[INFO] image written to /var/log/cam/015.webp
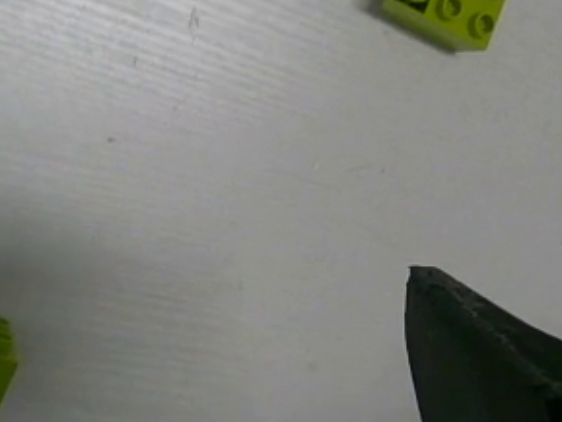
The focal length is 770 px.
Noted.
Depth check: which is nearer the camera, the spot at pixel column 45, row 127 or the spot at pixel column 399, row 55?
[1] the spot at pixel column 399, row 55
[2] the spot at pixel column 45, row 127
2
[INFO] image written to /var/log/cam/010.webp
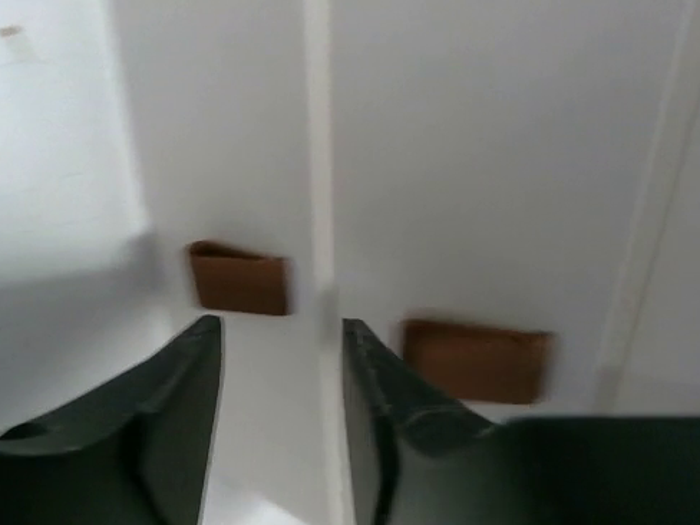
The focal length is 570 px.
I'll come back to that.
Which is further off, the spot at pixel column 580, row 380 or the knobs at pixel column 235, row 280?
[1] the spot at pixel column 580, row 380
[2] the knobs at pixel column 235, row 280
2
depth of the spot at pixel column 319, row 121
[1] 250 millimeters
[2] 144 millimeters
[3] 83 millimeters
2
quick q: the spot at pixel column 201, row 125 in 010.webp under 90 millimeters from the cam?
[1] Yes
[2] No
2
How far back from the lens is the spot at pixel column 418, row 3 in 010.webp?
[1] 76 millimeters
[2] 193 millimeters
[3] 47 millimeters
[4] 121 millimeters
4
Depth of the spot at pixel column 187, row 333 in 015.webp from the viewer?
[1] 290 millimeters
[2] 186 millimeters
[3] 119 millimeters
1
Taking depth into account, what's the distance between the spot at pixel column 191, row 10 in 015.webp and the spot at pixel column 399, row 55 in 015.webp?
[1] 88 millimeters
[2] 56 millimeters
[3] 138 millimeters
1
